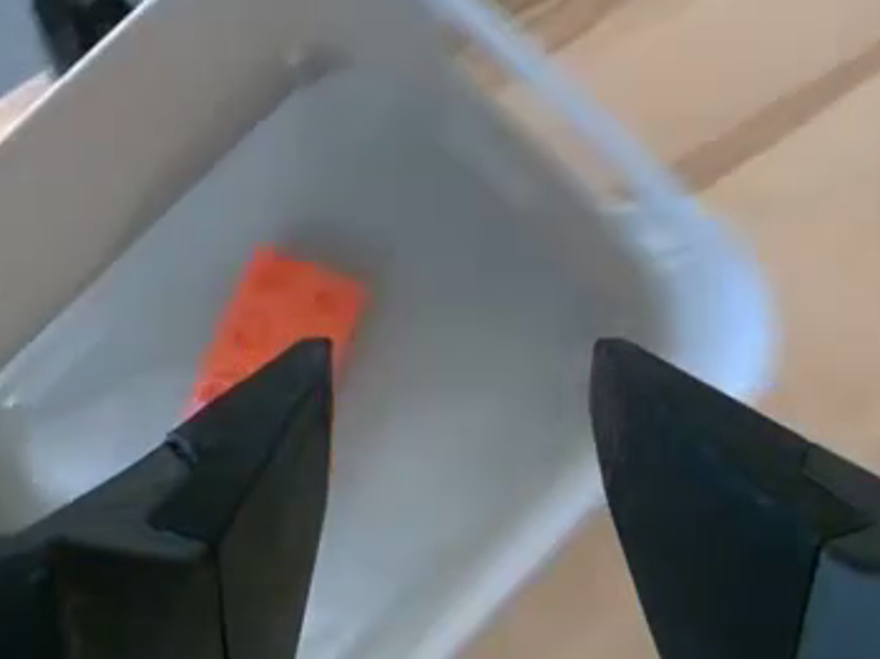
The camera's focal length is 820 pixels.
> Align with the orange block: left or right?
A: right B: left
B
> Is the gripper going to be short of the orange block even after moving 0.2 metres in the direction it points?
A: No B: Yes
A
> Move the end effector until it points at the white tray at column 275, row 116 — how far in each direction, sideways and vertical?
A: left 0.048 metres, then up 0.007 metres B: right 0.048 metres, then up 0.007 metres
A
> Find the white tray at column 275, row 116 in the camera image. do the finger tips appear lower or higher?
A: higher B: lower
B
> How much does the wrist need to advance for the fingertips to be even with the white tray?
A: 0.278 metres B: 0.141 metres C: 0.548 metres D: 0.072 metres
B
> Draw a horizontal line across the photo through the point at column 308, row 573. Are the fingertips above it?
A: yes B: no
A
